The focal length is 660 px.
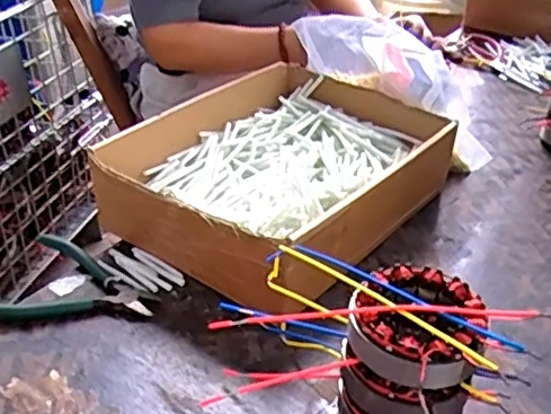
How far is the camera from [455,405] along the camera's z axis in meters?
0.419

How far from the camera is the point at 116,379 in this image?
50.7cm

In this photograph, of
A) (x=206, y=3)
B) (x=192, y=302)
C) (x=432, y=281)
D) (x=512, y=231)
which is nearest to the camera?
(x=432, y=281)

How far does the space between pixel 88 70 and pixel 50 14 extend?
0.153m

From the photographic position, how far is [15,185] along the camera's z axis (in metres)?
1.215

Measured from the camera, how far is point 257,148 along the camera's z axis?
0.728 metres

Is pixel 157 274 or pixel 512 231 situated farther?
pixel 512 231

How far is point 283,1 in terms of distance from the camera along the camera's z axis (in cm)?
111.9

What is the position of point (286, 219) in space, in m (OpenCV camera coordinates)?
(0.010, 0.011, 0.564)

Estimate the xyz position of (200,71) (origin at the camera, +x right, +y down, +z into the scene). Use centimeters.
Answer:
(-12.5, -22.3, 110.2)

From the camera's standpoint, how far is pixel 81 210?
58.15 inches

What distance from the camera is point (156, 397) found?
0.495 meters

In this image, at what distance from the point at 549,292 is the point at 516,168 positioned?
0.226 metres

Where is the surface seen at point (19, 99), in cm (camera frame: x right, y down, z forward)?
(-45.1, -18.8, 117.2)

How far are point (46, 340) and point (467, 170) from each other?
1.658 feet

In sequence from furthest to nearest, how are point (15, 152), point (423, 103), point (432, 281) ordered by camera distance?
1. point (15, 152)
2. point (423, 103)
3. point (432, 281)

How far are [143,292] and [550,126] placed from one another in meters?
0.559

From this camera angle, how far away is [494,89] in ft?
3.283

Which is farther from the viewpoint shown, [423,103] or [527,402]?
[423,103]

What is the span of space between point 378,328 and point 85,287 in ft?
0.996

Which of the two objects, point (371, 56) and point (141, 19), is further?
point (141, 19)

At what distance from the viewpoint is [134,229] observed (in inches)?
24.86

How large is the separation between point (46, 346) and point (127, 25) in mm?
793
